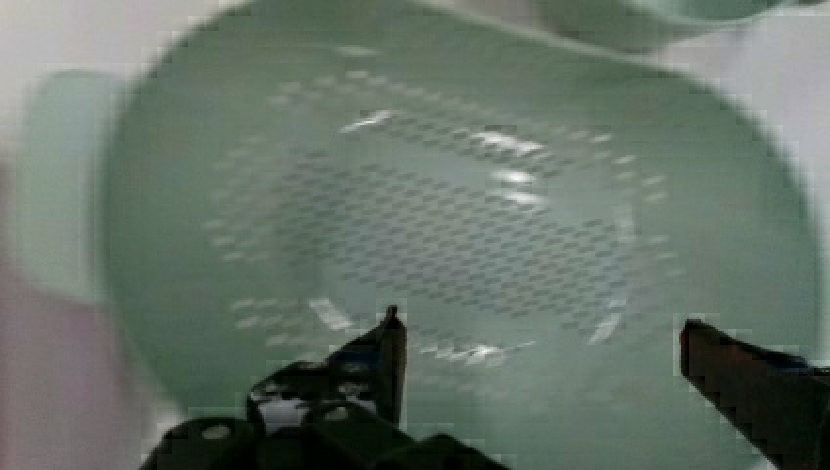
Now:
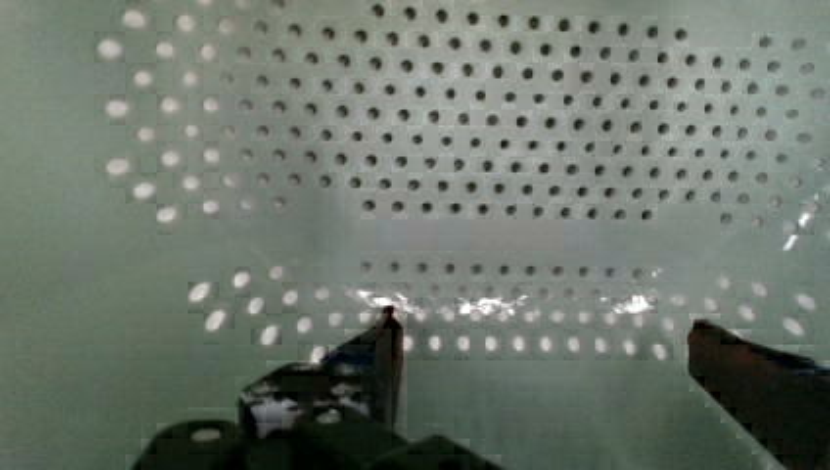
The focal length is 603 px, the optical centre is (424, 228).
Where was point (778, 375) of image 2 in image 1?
on the gripper
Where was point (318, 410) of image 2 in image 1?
on the gripper
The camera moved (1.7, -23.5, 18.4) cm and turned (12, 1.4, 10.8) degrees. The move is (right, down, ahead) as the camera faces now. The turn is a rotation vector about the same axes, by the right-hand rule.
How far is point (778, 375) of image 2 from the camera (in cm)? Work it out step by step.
Match in image 1: it moves with the camera, so can't triangulate
Depth by eye ≈ 13.0 cm
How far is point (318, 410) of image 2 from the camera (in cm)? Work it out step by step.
Match in image 1: it moves with the camera, so can't triangulate
Depth by eye ≈ 10.5 cm
